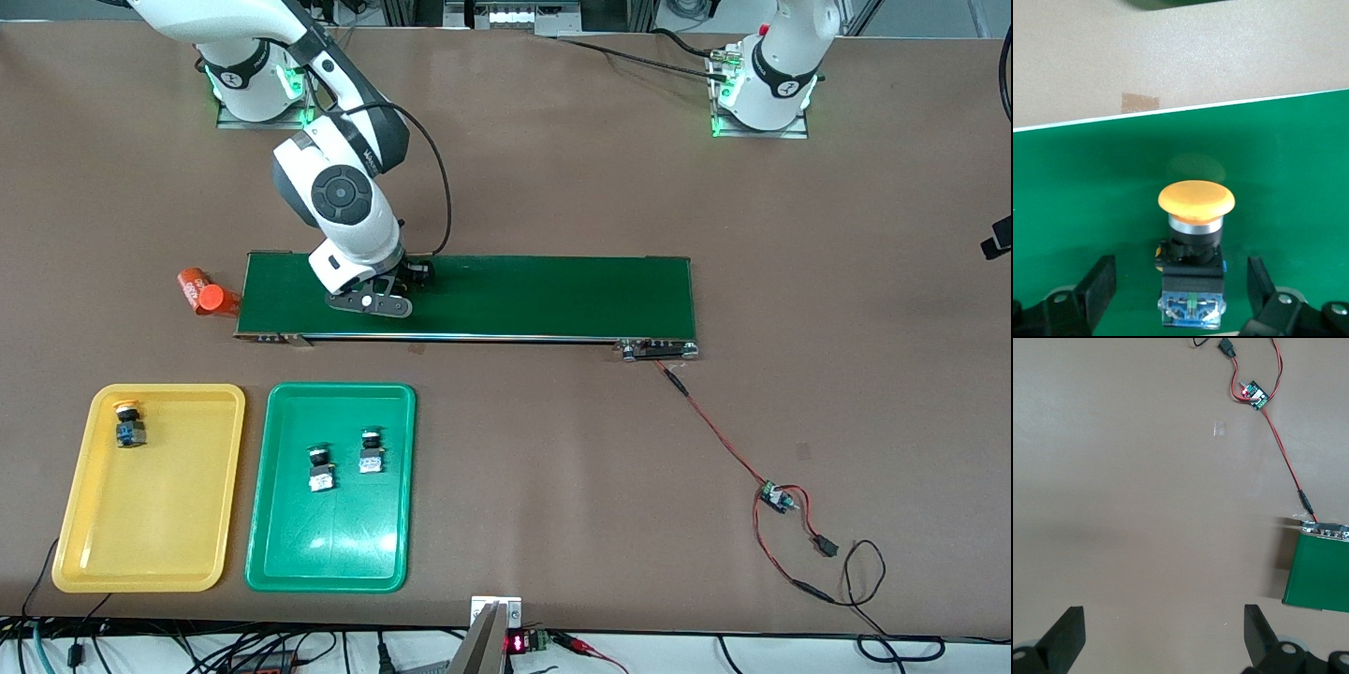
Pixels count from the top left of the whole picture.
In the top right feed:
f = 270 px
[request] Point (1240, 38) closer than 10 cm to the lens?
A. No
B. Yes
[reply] A. No
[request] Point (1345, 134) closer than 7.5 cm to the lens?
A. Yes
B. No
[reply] B. No
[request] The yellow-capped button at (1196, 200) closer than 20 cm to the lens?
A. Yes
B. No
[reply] A. Yes
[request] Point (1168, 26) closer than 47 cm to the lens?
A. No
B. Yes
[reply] B. Yes
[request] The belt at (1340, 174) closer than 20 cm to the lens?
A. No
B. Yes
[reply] B. Yes
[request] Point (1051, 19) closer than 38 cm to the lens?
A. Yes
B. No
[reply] A. Yes
